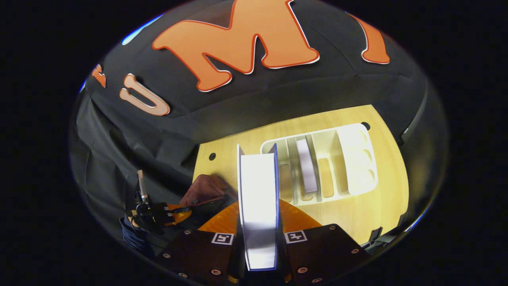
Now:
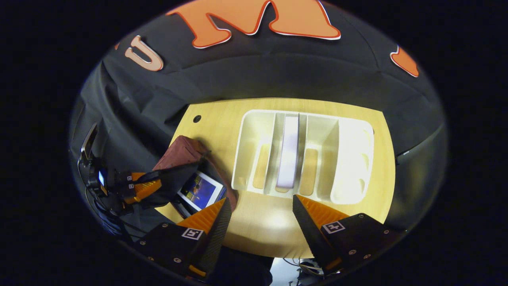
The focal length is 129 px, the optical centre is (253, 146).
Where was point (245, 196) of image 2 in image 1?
hidden
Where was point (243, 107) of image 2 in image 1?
[252, 138]
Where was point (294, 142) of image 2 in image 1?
[307, 156]
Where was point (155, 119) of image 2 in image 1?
[171, 162]
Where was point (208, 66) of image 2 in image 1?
[214, 108]
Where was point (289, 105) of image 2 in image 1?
[292, 126]
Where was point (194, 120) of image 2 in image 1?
[210, 158]
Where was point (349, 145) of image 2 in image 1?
[350, 147]
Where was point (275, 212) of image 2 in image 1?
hidden
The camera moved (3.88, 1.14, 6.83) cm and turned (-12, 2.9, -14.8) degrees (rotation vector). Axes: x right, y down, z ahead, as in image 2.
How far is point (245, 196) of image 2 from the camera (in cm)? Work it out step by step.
Same point in image 1: hidden, so can't triangulate
Depth by eye: about 43.1 cm
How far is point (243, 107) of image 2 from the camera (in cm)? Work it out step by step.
Same point in image 1: (252, 138)
Lens distortion: too large to triangulate
Depth by eye: about 57.6 cm
